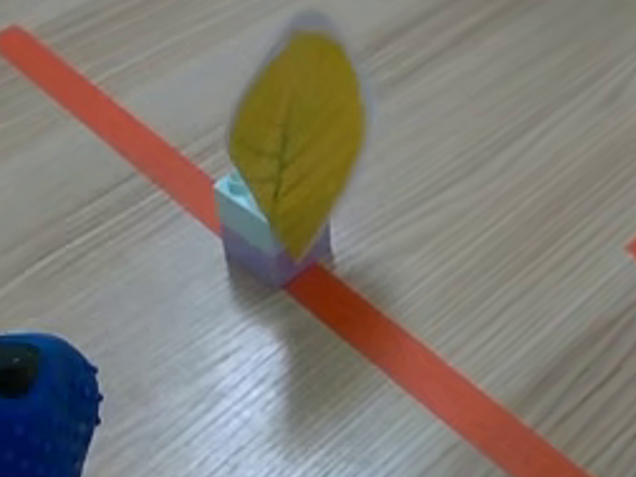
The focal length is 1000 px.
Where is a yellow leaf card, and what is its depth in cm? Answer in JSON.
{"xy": [299, 127], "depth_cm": 34.9}
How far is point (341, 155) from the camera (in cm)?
37.9
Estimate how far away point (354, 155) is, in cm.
38.5
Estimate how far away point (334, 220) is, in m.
0.429
